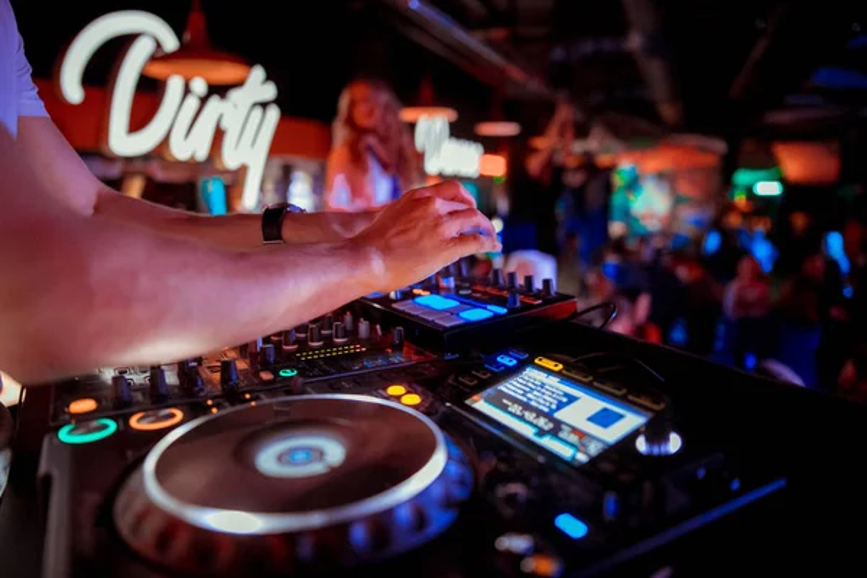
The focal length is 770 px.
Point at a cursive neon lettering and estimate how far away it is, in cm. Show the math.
Pixel: (177, 103)
Edge pixels: (72, 42), (266, 155)
Size in the image = √((266 − 72)² + (155 − 42)²) = 225 px
True size ≈ 90.0 cm
Distance from the camera = focal length × true size / size in the image = 770 × 90.0 / 225 = 308.0 cm
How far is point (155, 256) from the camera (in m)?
0.681
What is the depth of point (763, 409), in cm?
84.2
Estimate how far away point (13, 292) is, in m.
0.648
